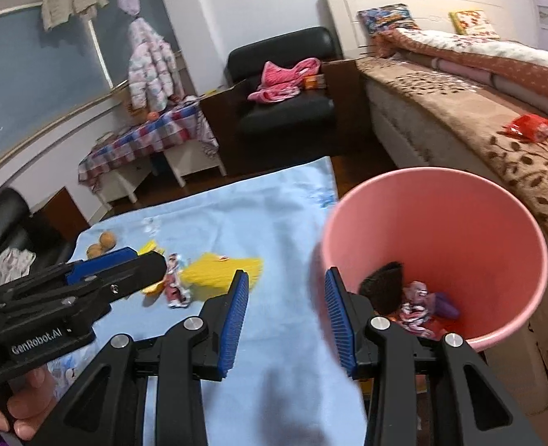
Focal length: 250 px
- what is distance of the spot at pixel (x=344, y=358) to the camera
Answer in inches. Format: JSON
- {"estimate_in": 2.9}
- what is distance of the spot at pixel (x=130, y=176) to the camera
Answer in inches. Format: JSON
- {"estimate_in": 73.3}
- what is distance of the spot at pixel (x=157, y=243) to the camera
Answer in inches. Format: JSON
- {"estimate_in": 14.8}
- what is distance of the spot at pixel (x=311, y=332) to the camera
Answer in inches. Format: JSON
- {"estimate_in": 7.4}
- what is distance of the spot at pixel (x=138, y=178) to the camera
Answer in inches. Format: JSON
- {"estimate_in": 77.7}
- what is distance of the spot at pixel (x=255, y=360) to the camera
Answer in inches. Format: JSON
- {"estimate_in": 7.6}
